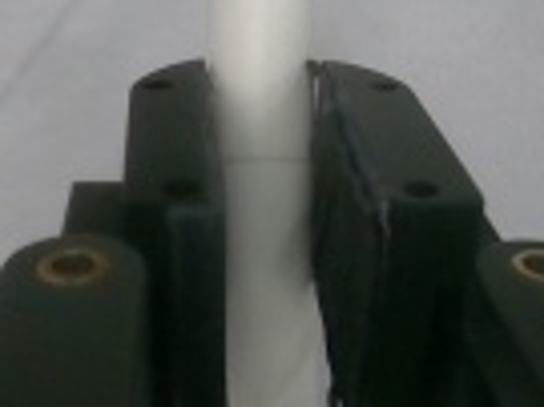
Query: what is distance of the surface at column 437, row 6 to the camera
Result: 14.1 cm
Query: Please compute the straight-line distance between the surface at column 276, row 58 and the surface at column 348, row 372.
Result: 3.9 cm
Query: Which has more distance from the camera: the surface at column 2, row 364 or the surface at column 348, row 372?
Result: the surface at column 348, row 372
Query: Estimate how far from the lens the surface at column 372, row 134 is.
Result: 9.7 cm
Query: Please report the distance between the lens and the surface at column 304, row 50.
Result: 11.0 cm
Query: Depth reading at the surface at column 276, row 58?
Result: 10.7 cm
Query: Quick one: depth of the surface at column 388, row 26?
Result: 14.0 cm
